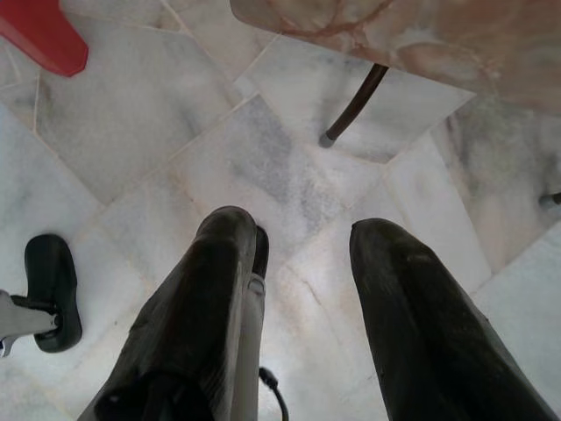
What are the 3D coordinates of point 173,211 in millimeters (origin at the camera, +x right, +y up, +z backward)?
(-189, -12, -636)

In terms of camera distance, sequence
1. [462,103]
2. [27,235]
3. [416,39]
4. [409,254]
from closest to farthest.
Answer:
1. [409,254]
2. [416,39]
3. [27,235]
4. [462,103]

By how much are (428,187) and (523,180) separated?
21.3 cm

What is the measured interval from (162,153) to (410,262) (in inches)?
24.31

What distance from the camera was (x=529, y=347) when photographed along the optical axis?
72.6 centimetres

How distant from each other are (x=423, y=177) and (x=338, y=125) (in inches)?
8.83

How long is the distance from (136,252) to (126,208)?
0.263 ft

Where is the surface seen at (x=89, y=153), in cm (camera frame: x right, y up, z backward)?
(-32.9, 9.0, -61.7)

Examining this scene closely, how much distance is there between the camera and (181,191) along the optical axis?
2.092 ft

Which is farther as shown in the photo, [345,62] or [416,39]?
[345,62]

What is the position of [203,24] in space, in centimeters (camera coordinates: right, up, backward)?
(-13.3, 32.8, -63.7)

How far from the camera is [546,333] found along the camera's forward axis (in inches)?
28.70

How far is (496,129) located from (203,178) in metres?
0.594

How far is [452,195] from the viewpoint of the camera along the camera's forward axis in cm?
70.1

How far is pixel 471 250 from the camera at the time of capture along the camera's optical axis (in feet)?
2.321

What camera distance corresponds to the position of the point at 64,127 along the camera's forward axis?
0.611 m

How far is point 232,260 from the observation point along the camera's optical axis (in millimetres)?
73

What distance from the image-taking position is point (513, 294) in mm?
720

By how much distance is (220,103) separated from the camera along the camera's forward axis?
64.4 cm

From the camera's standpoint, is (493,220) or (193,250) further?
(493,220)

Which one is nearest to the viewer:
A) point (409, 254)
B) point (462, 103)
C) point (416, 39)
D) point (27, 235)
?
point (409, 254)

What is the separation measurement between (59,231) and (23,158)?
0.139m

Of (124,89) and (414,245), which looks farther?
(124,89)
